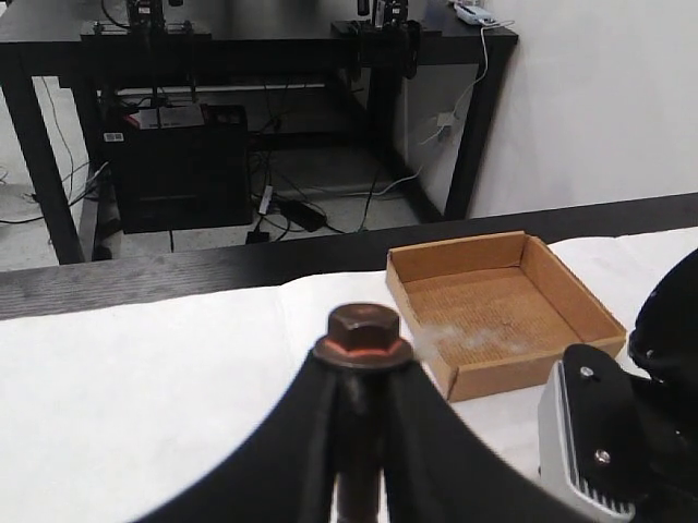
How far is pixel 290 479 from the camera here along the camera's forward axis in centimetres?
6.9

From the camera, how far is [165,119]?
1.712m

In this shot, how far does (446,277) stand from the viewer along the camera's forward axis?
1.802ft

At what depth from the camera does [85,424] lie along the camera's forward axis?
39.3cm

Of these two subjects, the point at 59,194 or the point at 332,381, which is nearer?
the point at 332,381

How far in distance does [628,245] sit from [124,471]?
0.549 metres

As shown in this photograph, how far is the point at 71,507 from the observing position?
34.4 centimetres

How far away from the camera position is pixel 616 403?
0.682 feet

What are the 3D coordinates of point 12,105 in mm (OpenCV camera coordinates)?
(-720, -284, 1160)

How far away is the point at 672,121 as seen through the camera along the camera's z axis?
93.0cm

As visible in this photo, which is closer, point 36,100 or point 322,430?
point 322,430

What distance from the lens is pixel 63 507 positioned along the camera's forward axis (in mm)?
344

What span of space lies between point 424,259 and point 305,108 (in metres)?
2.131

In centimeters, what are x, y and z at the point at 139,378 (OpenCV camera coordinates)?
(-16.7, 11.1, 42.8)

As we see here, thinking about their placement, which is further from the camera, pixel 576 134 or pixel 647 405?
pixel 576 134

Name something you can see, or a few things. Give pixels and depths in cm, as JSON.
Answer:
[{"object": "bolt", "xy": [369, 327], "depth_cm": 10.8}, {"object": "cardboard box", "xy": [532, 371], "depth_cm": 42.9}]

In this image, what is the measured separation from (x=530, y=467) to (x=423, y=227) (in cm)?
30.5

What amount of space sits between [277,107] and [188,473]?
2.320 m
